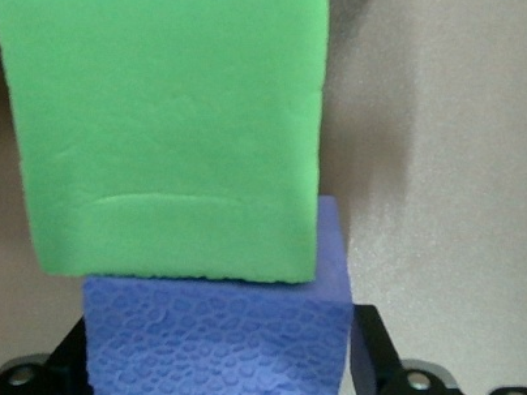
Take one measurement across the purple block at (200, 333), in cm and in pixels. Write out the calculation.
Real size ≈ 5.7 cm
Endpoints: (87, 340), (350, 324)
Size in the image = √((350 − 87)² + (340 − 324)²) = 263 px
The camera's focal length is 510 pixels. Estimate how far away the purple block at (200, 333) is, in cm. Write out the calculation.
Depth = focal length × real size ÷ size in the image = 510 × 5.7 ÷ 263 = 11.1 cm
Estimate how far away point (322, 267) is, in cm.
11.5
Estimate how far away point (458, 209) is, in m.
0.161
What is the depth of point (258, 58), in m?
0.087
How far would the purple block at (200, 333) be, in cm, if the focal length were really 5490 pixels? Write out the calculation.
Depth = focal length × real size ÷ size in the image = 5490 × 5.7 ÷ 263 = 119.0 cm
